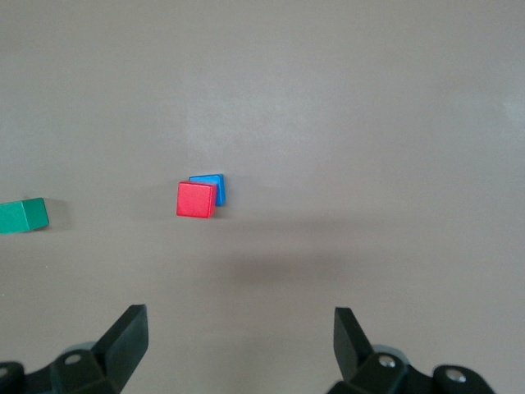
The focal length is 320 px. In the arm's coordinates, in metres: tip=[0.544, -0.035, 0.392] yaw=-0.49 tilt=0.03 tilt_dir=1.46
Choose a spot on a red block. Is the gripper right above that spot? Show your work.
Red block: at (195, 197)
Spot straight below the gripper: (258, 212)
Error right in the image ≈ -0.088 m
Error up in the image ≈ 0.036 m
Image right, in the arm's axes = (cos(yaw), sin(yaw)) = (cos(-0.49), sin(-0.49)) = (0.882, -0.471)
Image up, in the arm's axes = (-sin(yaw), cos(yaw)) = (0.471, 0.882)
Move = error right * image right + error up * image up = -0.088 * (0.882, -0.471) + 0.036 * (0.471, 0.882) = (-0.061, 0.073) m
Goal = tip + move = (0.544, -0.035) + (-0.061, 0.073) = (0.483, 0.038) m
Length of the move = sqrt((-0.061)^2 + 0.073^2) = 0.095 m
Lined up (within 0.02 m)? 0.095 >= 0.02, so no
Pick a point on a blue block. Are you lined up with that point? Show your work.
Blue block: at (216, 178)
Spot straight below the gripper: (258, 212)
Error right in the image ≈ -0.066 m
Error up in the image ≈ 0.061 m
Image right, in the arm's axes = (cos(yaw), sin(yaw)) = (cos(-0.49), sin(-0.49)) = (0.882, -0.471)
Image up, in the arm's axes = (-sin(yaw), cos(yaw)) = (0.471, 0.882)
Move = error right * image right + error up * image up = -0.066 * (0.882, -0.471) + 0.061 * (0.471, 0.882) = (-0.029, 0.085) m
Goal = tip + move = (0.544, -0.035) + (-0.029, 0.085) = (0.515, 0.050) m
Length of the move = sqrt((-0.029)^2 + 0.085^2) = 0.090 m
Lined up (within 0.02 m)? 0.090 >= 0.02, so no
